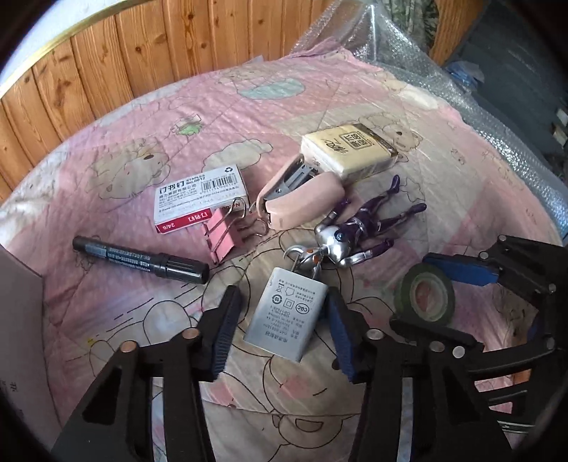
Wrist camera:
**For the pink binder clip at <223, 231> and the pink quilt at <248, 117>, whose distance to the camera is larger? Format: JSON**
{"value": "pink quilt"}

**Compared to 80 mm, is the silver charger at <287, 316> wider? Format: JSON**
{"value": false}

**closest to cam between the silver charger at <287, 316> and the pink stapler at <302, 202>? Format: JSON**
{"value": "silver charger"}

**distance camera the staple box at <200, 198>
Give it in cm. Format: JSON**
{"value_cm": 14.2}

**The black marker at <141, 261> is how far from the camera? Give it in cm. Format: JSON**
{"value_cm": 12.0}

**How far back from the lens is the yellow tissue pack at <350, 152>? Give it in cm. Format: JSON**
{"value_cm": 15.9}

